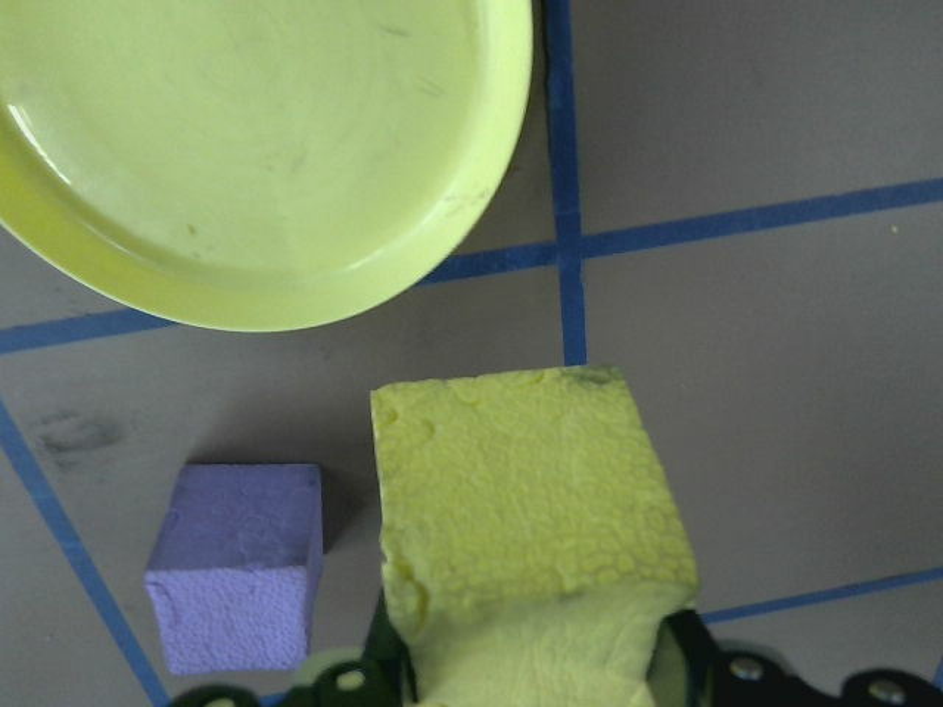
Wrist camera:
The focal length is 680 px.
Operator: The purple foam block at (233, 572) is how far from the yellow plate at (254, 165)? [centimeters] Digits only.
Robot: 14.0
